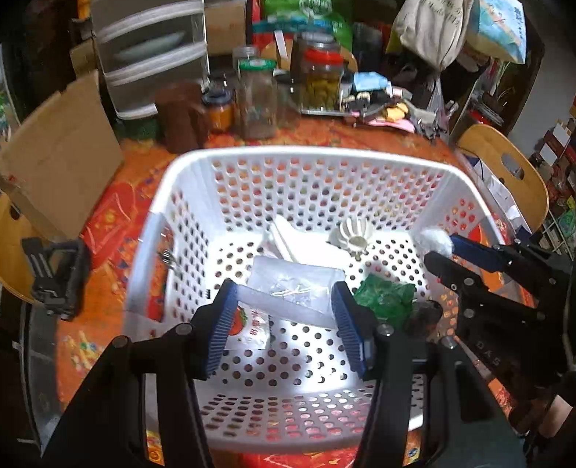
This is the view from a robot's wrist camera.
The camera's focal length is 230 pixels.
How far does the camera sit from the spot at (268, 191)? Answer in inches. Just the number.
8.6

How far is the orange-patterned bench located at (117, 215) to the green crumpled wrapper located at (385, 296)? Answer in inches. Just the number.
15.0

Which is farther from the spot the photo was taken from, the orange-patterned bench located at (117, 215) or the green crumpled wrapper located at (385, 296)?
orange-patterned bench

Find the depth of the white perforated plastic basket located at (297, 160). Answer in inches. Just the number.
7.6

